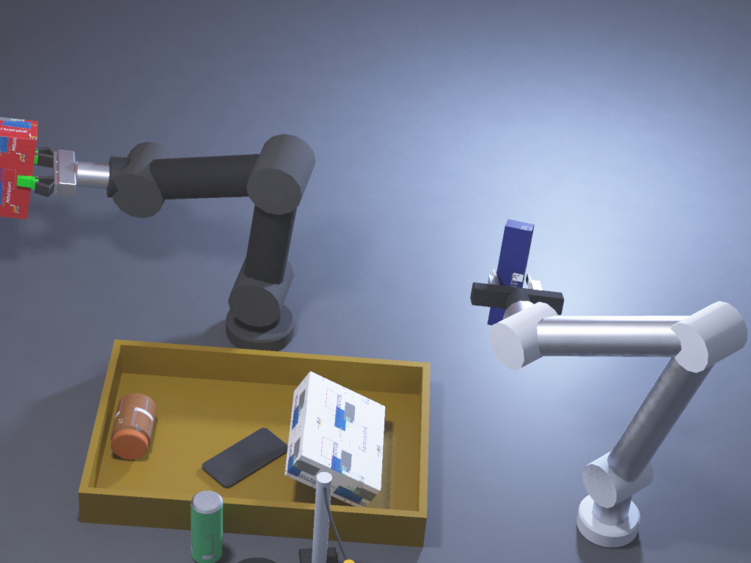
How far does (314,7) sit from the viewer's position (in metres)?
4.43

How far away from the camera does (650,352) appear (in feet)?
8.92

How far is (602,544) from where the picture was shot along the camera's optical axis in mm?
3057

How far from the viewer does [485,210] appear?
12.503 ft

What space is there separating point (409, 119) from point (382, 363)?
3.106 feet

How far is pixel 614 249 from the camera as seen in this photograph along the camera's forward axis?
3730 mm

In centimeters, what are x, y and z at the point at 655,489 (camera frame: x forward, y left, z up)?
(318.2, -51.2, -38.1)

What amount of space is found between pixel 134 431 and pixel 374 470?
436 mm

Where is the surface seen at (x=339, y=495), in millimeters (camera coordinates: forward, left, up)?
(3069, 63, -377)

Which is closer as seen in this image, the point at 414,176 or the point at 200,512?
the point at 200,512

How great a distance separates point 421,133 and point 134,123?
660mm

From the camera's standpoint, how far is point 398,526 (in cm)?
300.6

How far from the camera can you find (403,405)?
3.31 m

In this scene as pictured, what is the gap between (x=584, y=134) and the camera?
4064 mm

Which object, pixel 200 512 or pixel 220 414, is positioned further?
pixel 220 414

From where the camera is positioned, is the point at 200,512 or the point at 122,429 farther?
the point at 122,429

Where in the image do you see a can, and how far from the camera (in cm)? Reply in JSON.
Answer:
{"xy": [207, 526], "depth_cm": 290.9}

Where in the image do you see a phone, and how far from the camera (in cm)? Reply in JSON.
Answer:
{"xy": [245, 457], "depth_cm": 316.2}

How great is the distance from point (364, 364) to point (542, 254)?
597 millimetres
